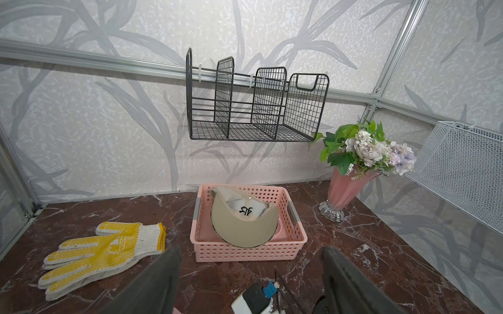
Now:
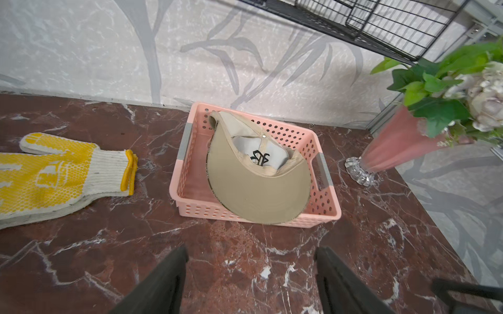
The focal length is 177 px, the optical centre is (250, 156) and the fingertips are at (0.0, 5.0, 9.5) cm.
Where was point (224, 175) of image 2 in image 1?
[223, 223]
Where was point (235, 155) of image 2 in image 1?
[229, 211]
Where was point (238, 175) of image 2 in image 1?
[231, 222]
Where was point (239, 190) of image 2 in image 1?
[232, 230]
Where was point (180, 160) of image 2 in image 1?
[195, 220]
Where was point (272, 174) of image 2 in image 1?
[254, 219]
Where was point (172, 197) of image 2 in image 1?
[192, 242]
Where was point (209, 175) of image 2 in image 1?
[214, 224]
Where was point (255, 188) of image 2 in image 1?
[244, 228]
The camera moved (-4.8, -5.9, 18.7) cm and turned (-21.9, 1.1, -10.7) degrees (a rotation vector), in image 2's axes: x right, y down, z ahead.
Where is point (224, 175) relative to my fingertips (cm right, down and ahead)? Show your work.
Match in image 1: (223, 223)
Lens distortion: small, but non-square pixels can throw off triangulation
Estimated depth ≈ 25.1 cm
Right of the camera = (x − centre x) × depth ÷ focal length = (224 − 250) × 25.1 ÷ 177 = -3.7 cm
Down from the camera = (y − centre y) × depth ÷ focal length = (175 − 156) × 25.1 ÷ 177 = 2.7 cm
From the fingertips = (right, down, depth) − fingertips = (-3.7, 2.7, 25.1) − (0.0, 5.0, 9.5) = (-3.7, -2.3, 15.6) cm
Between the fingers? no
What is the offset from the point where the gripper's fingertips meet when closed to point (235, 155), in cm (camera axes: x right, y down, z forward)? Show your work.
Match in image 1: (229, 211)
Lens distortion: small, but non-square pixels can throw off triangulation
Estimated depth ≈ 29.1 cm
Right of the camera = (x − centre x) × depth ÷ focal length = (235 − 250) × 29.1 ÷ 177 = -2.5 cm
Down from the camera = (y − centre y) × depth ÷ focal length = (155 − 156) × 29.1 ÷ 177 = -0.2 cm
From the fingertips = (right, down, depth) − fingertips = (-2.5, -0.2, 29.1) − (0.0, 5.0, 9.5) = (-2.5, -5.2, 19.6) cm
Between the fingers? no
